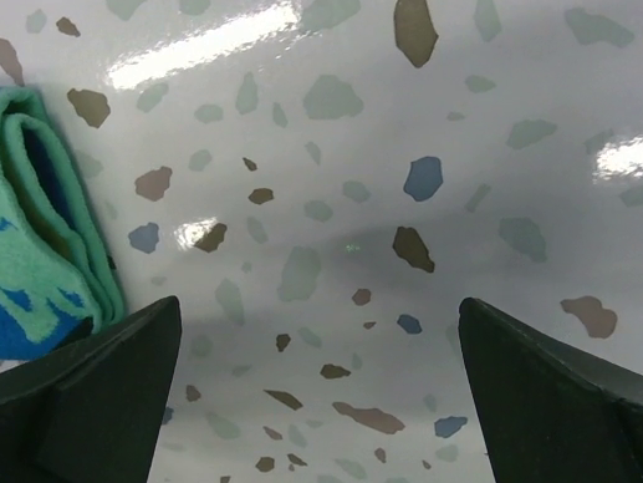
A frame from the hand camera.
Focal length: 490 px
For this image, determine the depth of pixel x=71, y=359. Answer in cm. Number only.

9.5

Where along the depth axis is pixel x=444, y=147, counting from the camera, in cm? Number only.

15.6

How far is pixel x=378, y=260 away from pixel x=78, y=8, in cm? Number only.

14.2

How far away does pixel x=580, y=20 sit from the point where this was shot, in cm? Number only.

13.1

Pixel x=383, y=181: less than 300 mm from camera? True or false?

True

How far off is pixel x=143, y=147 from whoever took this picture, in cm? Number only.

19.2

